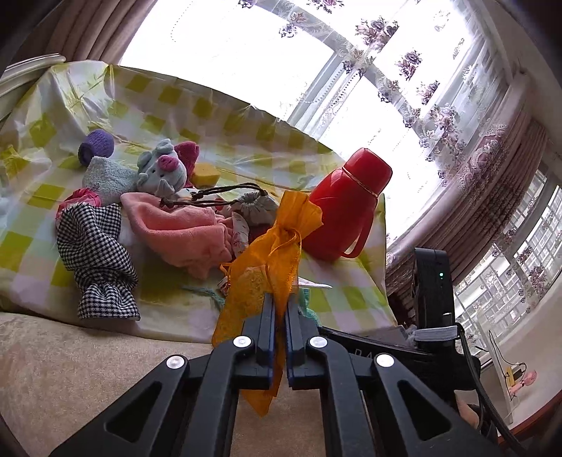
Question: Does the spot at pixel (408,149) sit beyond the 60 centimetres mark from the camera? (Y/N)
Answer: Y

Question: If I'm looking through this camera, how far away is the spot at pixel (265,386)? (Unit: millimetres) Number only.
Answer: 66

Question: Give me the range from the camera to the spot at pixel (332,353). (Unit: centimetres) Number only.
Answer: 7.1

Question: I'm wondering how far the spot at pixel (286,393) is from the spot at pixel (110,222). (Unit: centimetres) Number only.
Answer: 25.5

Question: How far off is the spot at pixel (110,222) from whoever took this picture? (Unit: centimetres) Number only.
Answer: 16.8

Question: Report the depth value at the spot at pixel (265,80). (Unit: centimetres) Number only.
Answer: 59.4

